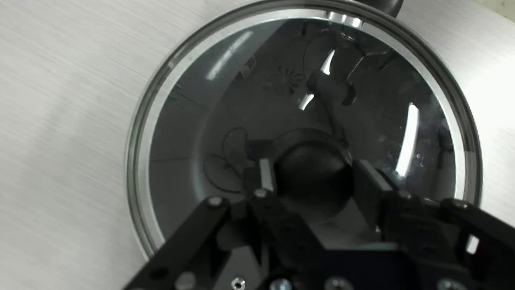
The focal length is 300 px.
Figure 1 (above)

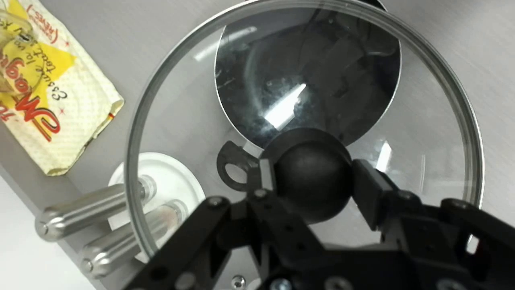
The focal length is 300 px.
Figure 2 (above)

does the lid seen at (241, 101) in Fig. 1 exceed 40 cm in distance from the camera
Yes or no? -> No.
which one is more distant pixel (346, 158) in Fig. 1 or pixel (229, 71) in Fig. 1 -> Pixel (229, 71) in Fig. 1.
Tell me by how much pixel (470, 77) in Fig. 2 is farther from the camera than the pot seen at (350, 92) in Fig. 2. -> Roughly 21.0 cm.
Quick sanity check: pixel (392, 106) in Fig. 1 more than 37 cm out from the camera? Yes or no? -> No.
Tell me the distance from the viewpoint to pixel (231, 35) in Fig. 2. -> Roughly 22.1 cm.
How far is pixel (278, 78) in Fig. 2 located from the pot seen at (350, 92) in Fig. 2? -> Roughly 5.4 cm.
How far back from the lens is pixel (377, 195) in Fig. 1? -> Roughly 13.5 cm.
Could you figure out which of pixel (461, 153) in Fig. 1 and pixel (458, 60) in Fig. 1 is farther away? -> Pixel (458, 60) in Fig. 1.
